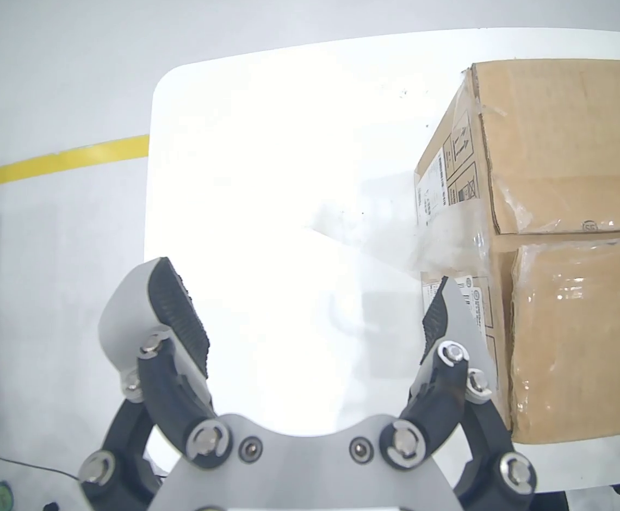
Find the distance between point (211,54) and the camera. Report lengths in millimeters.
1096 millimeters
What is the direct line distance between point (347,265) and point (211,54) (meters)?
1.252 meters
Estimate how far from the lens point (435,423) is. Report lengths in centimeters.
6.5 centimeters
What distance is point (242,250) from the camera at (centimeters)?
34.4 centimeters
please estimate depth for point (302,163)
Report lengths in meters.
0.348 meters
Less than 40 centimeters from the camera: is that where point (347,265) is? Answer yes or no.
yes
